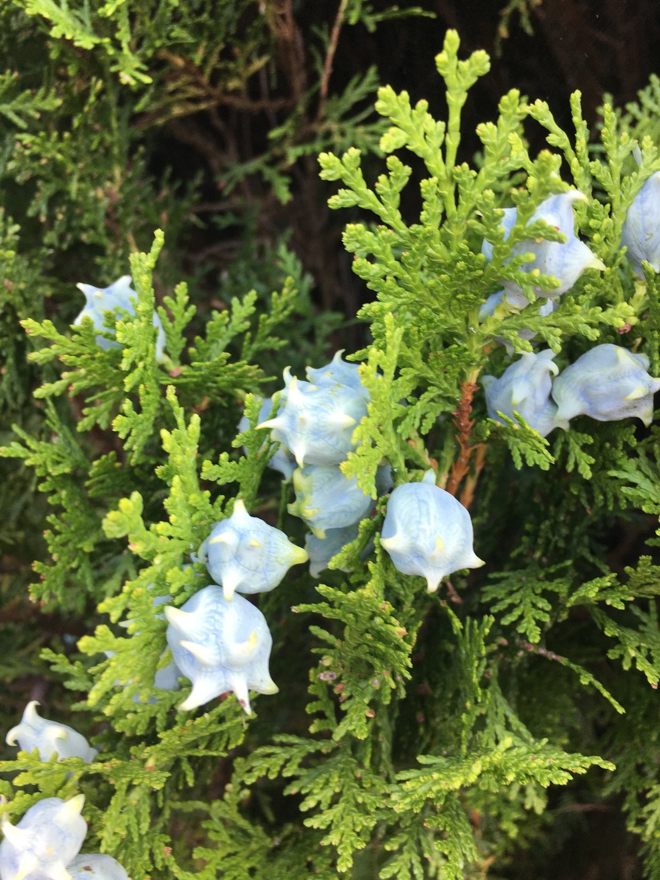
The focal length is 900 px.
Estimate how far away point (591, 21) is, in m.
0.16
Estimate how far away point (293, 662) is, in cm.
19.1
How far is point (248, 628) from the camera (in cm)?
12.8
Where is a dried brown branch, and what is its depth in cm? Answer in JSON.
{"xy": [462, 436], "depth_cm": 14.9}
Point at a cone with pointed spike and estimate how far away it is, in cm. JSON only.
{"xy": [221, 647], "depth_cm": 12.5}
